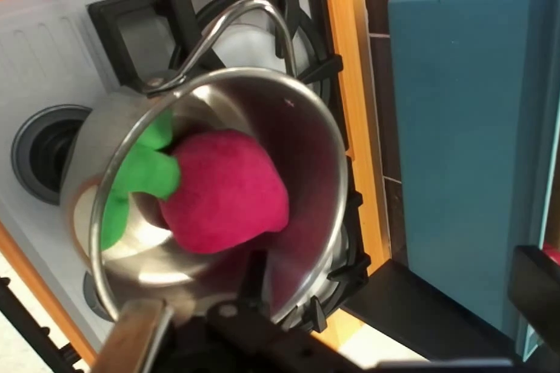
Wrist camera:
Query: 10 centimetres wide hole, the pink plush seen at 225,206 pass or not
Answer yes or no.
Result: Yes
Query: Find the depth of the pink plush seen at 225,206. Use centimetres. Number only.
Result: 22.1
